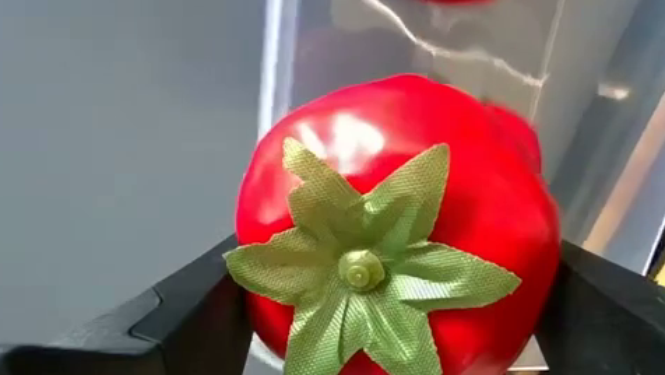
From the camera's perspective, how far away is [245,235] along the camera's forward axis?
0.282ft

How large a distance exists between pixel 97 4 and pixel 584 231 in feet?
0.82

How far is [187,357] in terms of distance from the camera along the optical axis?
0.07m

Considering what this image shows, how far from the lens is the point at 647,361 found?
0.205 feet

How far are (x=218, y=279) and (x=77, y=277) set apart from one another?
188 millimetres

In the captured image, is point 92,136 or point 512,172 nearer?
point 512,172

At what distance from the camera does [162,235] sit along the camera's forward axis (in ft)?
0.75

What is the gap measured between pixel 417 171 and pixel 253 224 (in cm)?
3.2

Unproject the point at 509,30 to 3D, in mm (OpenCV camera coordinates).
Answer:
(80, -71, 199)

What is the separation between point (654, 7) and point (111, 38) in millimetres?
241

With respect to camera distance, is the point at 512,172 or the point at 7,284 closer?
the point at 512,172

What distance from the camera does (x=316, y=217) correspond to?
2.98 inches

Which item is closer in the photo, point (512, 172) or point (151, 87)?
point (512, 172)

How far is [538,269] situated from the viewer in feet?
0.26

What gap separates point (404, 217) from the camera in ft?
0.24

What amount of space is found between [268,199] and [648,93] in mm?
210

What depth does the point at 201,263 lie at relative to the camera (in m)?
0.09

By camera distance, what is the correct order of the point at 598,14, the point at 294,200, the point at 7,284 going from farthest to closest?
the point at 7,284
the point at 598,14
the point at 294,200

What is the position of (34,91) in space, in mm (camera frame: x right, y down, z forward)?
(-127, -41, 199)

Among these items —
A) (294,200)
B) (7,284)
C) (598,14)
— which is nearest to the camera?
(294,200)

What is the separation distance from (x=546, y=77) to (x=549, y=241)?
0.496ft

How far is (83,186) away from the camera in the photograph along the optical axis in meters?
0.22

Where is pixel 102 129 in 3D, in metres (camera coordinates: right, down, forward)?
(-0.102, -0.026, 0.208)
